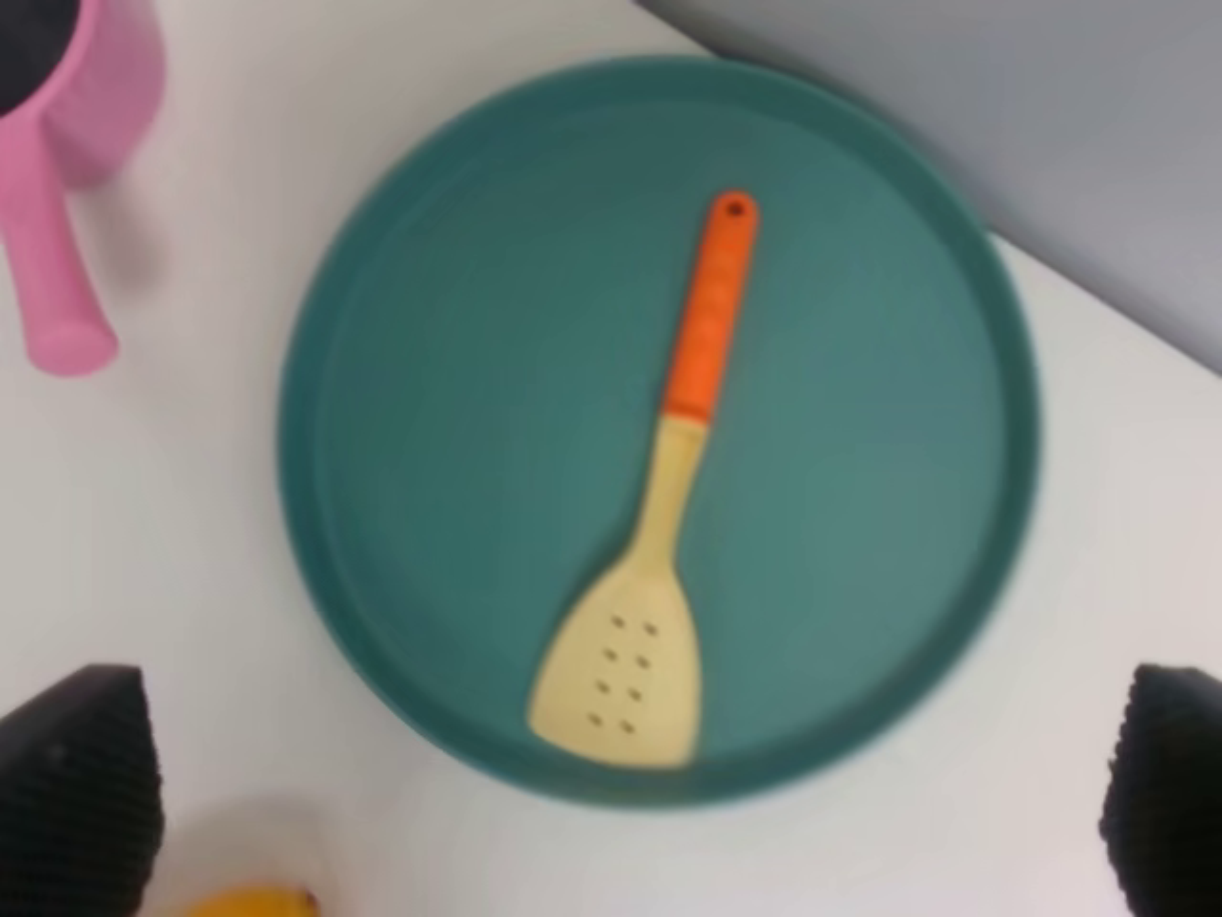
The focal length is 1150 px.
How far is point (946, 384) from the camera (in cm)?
34.5
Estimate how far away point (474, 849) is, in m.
0.34
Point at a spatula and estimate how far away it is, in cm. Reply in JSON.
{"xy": [659, 518], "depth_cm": 34.1}
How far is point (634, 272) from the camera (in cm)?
35.5
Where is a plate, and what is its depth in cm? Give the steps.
Pixel: (422, 383)
Edge pixels: (387, 703), (923, 166)
Size in pixels = sqrt((923 - 387)^2 + (703 - 166)^2) = 759 px
Real size ≈ 22.2 cm
Distance = focal length * real size / size in pixels = 1150 * 22.2 / 759 = 33.6 cm
